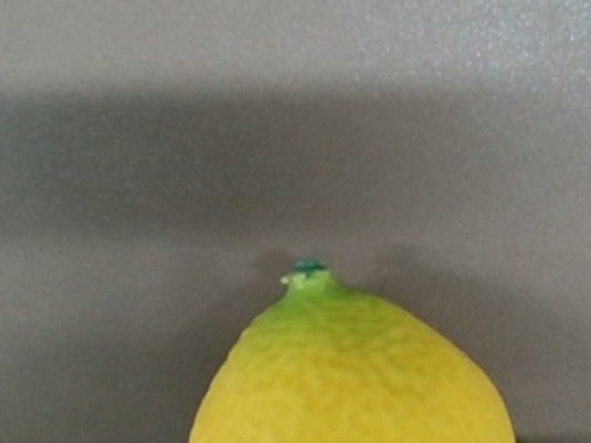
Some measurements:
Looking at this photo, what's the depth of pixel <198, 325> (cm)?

Roughly 16.6 cm.

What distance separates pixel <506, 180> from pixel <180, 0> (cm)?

Roughly 7.3 cm.

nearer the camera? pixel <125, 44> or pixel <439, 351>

Pixel <439, 351>.

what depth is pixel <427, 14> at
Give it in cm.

Roughly 14.8 cm.

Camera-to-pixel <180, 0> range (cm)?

Roughly 15.4 cm.

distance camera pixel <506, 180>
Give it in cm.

Roughly 15.1 cm.

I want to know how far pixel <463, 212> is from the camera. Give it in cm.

Roughly 15.4 cm.

